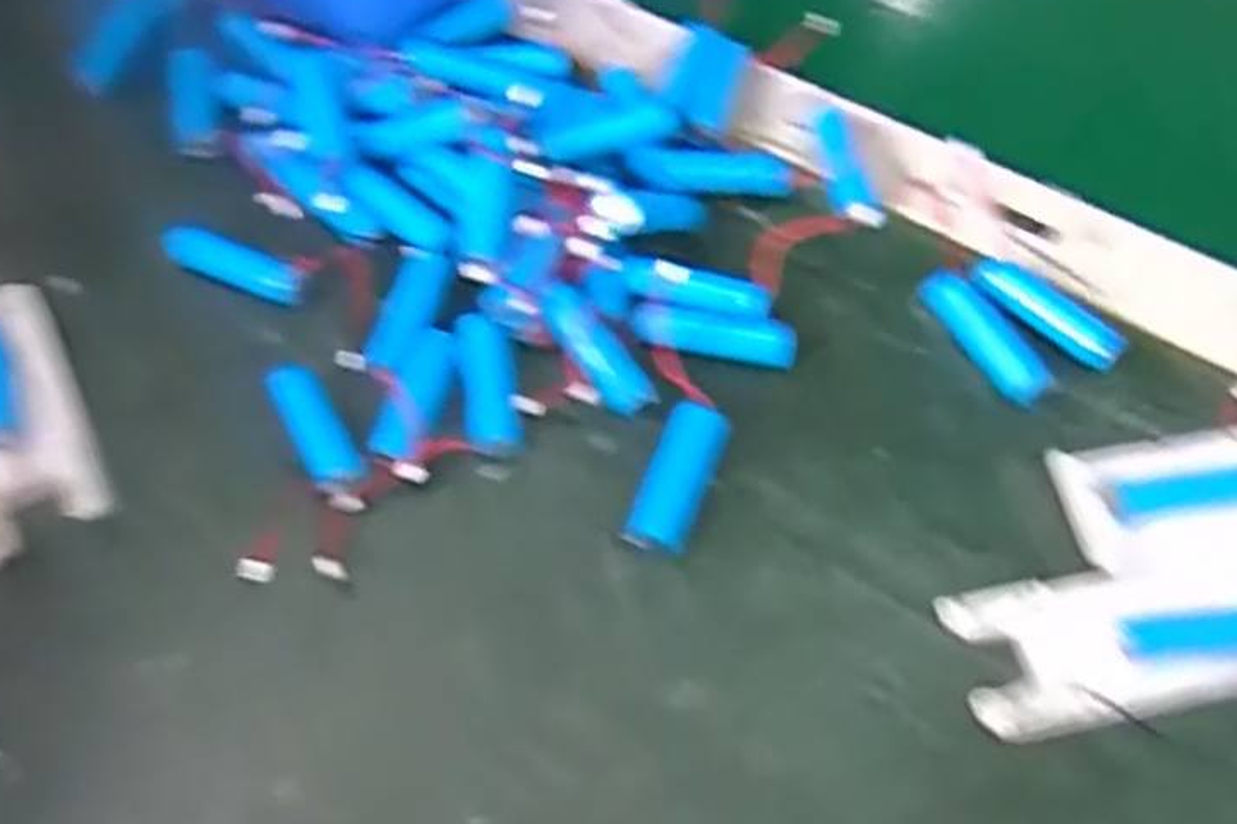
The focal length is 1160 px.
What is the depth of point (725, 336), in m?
0.390
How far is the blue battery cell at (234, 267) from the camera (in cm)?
42.2
